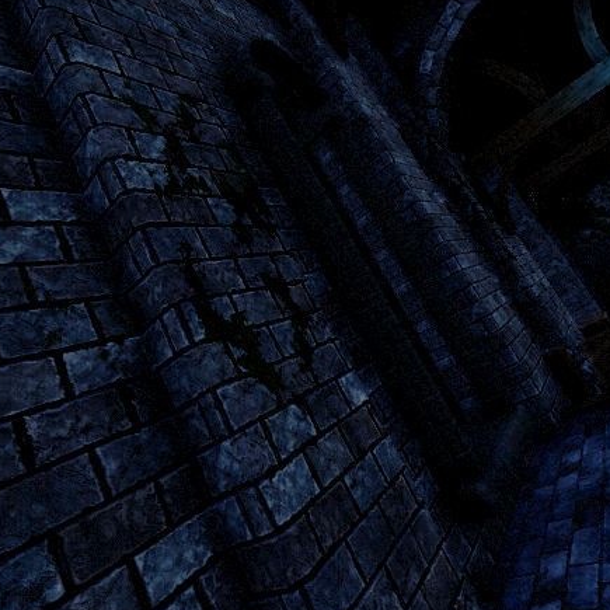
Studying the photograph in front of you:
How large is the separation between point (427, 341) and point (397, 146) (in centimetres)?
273

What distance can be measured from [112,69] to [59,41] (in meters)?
0.25

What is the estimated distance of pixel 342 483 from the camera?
6.62ft

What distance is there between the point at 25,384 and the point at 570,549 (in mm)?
3082

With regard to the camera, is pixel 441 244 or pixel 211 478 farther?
pixel 441 244

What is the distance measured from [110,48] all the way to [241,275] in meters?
1.43

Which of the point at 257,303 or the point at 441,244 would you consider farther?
the point at 441,244

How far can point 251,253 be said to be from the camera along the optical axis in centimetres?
233

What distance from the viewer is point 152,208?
1.97 metres

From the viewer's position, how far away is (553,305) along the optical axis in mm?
7769

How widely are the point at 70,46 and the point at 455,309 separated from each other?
3513 millimetres

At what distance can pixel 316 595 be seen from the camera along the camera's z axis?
5.47 feet

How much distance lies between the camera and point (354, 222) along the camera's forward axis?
4543 mm

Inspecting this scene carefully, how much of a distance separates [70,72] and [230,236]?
1066 mm

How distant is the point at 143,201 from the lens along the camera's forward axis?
196 centimetres

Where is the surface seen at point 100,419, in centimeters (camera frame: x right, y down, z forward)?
(-75, 41, 170)

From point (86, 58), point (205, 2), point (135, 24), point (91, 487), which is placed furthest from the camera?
point (205, 2)

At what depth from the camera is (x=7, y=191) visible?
185 cm

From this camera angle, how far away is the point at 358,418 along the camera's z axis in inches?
91.0

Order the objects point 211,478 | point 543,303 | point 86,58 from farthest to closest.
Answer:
point 543,303 > point 86,58 > point 211,478

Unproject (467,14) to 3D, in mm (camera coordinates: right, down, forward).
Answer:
(2783, -4973, 7183)

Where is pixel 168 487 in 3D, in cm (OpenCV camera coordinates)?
(-51, 68, 177)

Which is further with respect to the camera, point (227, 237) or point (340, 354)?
point (340, 354)
